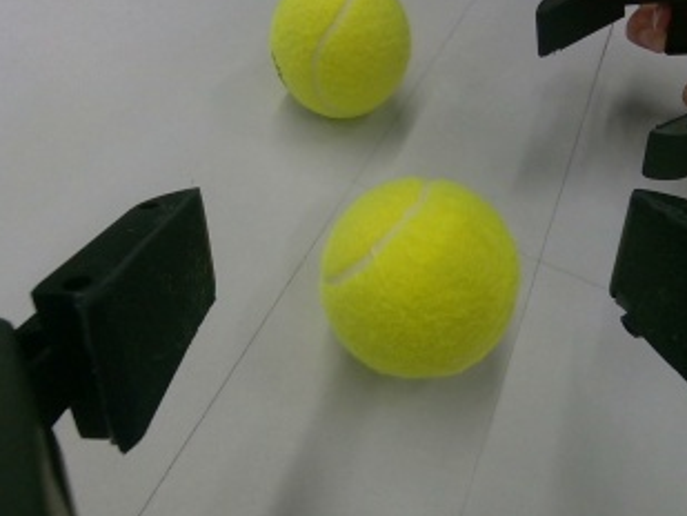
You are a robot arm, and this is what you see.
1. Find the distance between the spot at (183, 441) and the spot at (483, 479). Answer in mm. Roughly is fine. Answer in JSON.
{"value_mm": 101}
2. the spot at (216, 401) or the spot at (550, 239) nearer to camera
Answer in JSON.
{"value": "spot at (216, 401)"}
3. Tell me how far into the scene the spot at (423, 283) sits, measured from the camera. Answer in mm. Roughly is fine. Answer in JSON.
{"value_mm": 133}
